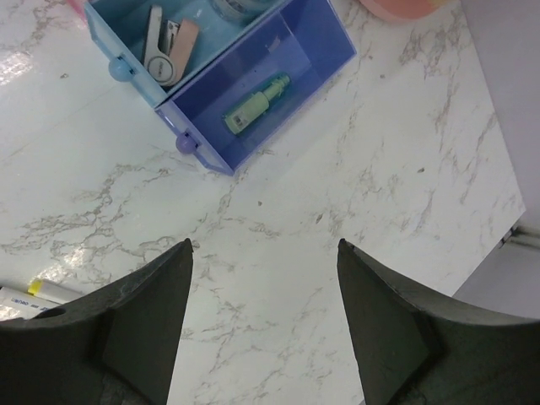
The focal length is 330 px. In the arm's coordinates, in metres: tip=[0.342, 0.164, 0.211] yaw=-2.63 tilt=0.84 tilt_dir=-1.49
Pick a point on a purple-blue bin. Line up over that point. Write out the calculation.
Purple-blue bin: pixel (300, 41)
Where the gripper would land: (181, 201)
Error right in the picture ≈ 0.125 m
Error up in the picture ≈ 0.164 m
Picture right, in the arm's axes = (cos(yaw), sin(yaw)) = (cos(-2.63), sin(-2.63)) = (-0.872, -0.490)
Picture up, in the arm's axes = (-sin(yaw), cos(yaw)) = (0.490, -0.872)
Move = error right × picture right + error up × picture up = 0.125 × (-0.872, -0.490) + 0.164 × (0.490, -0.872) = (-0.029, -0.204) m
Target = tip + move = (0.342, 0.164) + (-0.029, -0.204) = (0.313, -0.040) m
Distance to move = √((-0.029)² + (-0.204)²) = 0.206 m
Already lined up (within 0.02 m)? 0.206 ≥ 0.02, so no
